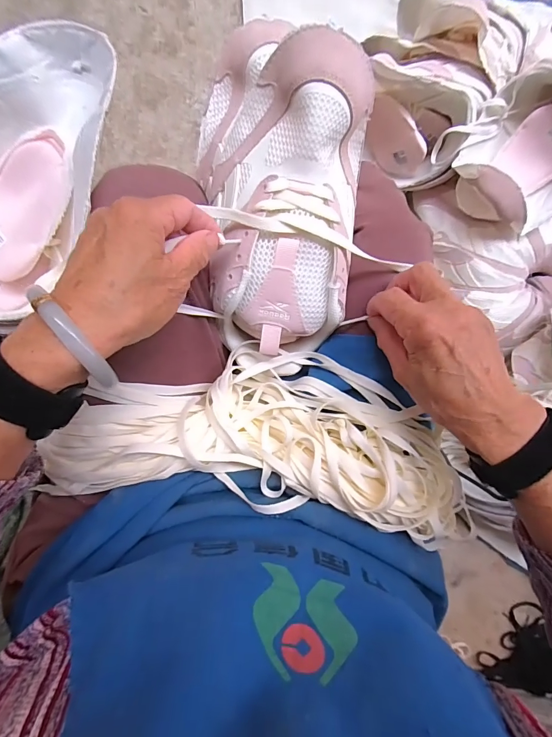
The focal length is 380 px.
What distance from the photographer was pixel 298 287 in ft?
0.95

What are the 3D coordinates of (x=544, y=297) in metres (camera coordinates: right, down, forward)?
(0.458, -0.120, 0.643)

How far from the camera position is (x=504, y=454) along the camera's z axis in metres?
0.24

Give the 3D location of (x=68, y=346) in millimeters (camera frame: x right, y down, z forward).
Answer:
(-99, -11, 181)

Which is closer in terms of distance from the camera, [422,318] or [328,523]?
[422,318]

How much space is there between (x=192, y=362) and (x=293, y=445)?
113mm

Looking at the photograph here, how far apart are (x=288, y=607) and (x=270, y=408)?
153 mm

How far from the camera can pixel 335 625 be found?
22.7 cm

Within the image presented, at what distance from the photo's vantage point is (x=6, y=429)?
0.18m

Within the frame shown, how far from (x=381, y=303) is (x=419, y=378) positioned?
0.06 meters

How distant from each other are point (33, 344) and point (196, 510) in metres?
0.18

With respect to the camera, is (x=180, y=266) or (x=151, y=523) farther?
(x=151, y=523)

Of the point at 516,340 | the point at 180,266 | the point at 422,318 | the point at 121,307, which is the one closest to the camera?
the point at 121,307

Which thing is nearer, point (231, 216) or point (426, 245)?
point (231, 216)

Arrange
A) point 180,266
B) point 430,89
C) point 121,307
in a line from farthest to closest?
point 430,89 → point 180,266 → point 121,307

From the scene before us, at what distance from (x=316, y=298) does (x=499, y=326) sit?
0.46 metres

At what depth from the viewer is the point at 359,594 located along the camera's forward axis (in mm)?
250

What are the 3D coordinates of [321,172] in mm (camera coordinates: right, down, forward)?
(33, -140, 270)

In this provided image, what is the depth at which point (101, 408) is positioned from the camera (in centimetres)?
29.3

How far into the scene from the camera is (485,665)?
81.3cm

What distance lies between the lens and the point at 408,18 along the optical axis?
65.8 centimetres

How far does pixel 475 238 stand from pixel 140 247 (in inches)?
23.69

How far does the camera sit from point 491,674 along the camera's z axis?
2.676 ft
